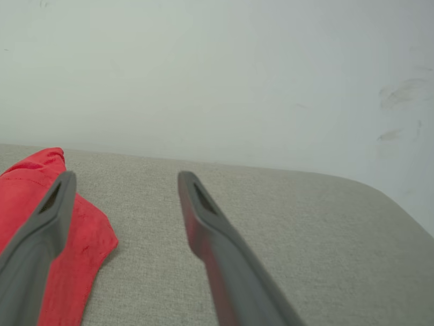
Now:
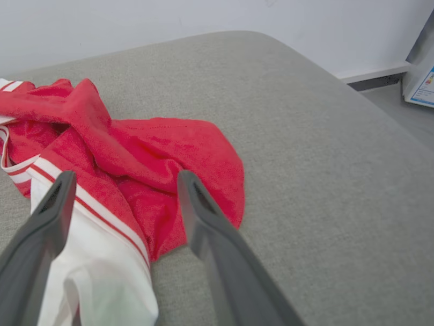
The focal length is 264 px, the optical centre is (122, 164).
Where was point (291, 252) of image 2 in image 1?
out of view
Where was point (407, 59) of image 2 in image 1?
out of view
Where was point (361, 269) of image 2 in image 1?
out of view
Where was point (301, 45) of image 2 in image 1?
[406, 202]
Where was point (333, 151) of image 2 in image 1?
out of view
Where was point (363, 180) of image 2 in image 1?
out of view
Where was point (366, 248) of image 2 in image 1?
out of view
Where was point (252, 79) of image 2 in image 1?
[387, 256]
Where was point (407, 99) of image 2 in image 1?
out of view
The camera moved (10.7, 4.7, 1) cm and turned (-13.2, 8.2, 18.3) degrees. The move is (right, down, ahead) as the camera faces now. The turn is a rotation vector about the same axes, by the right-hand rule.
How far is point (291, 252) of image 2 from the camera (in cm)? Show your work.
In image 1: out of view, so can't triangulate
Depth ≈ 18.4 cm
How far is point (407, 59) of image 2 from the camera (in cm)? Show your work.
In image 1: out of view, so can't triangulate
Depth ≈ 73.9 cm
